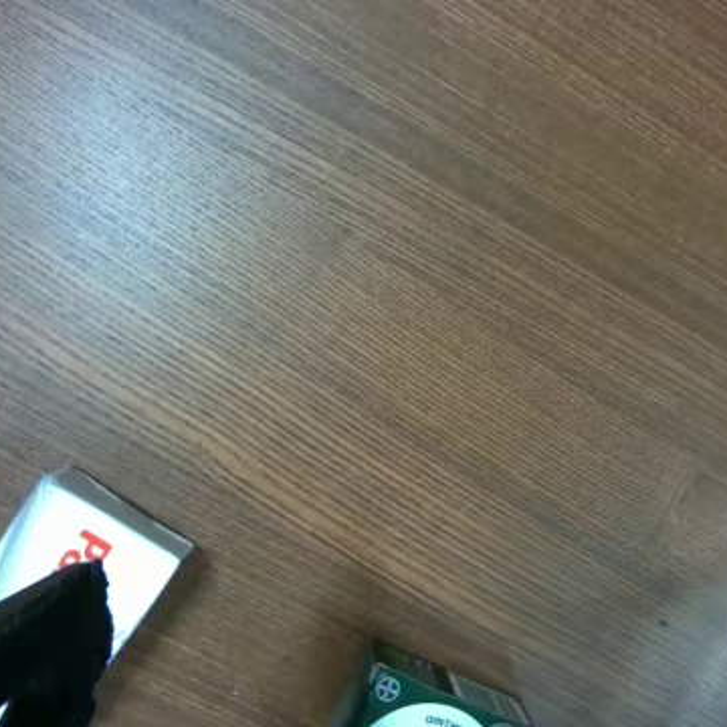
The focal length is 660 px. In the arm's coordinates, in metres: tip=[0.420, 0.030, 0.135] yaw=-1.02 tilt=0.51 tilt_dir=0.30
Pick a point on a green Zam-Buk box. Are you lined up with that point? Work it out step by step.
Green Zam-Buk box: at (402, 695)
Where the gripper would land: (370, 470)
Error right in the image ≈ 0.011 m
Error up in the image ≈ -0.070 m
Image right, in the arm's axes = (cos(yaw), sin(yaw)) = (cos(-1.02), sin(-1.02)) = (0.523, -0.852)
Image up, in the arm's axes = (-sin(yaw), cos(yaw)) = (0.852, 0.523)
Move = error right · image right + error up · image up = 0.011 · (0.523, -0.852) + (-0.070) · (0.852, 0.523) = (-0.054, -0.046) m
Goal = tip + move = (0.420, 0.030) + (-0.054, -0.046) = (0.366, -0.016) m
Length of the move = √((-0.054)² + (-0.046)²) = 0.071 m
Lined up (within 0.02 m)? 0.071 ≥ 0.02, so no
